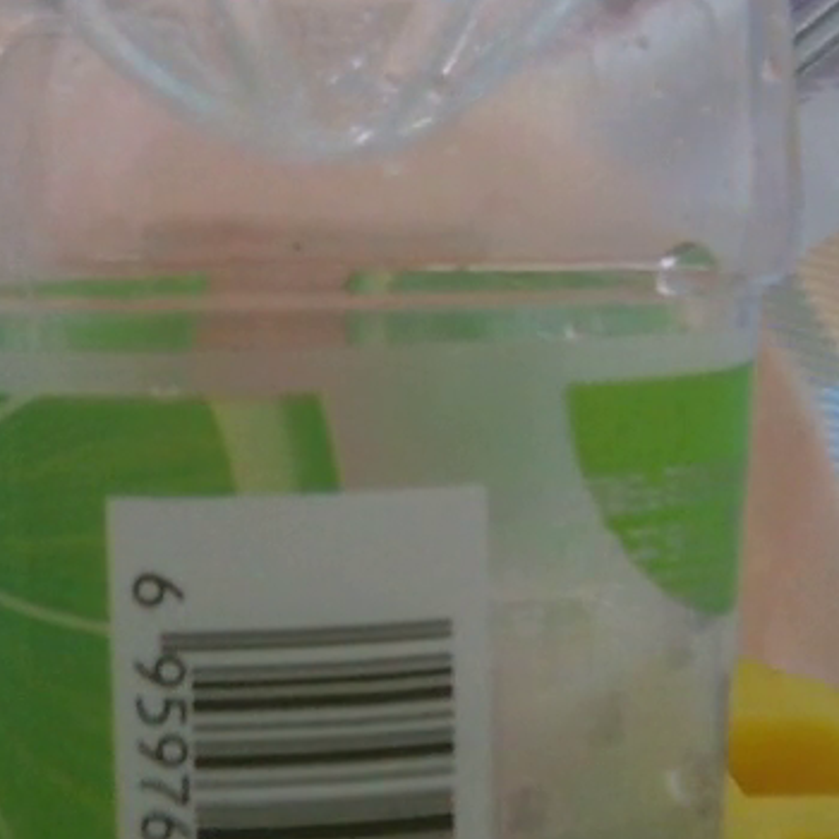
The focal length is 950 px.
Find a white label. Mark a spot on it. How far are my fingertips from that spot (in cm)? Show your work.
Where the fingertips would meet: pixel (339, 668), depth: about 9.3 cm
White label: pixel (300, 655), depth: about 5.0 cm
Ahead = object depth - fingertip depth = 5.0 - 9.3 = -4.3 cm
Right of the fingertips: about -0.2 cm
Down from the fingertips: about -1.7 cm
Straight-line distance = sqrt(ahead^2 + right^2 + down^2) = sqrt((-4.3)^2 + (-0.2)^2 + (-1.7)^2) = 4.6 cm
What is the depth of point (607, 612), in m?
0.054
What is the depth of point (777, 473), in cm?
27.7
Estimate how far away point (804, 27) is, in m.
0.604
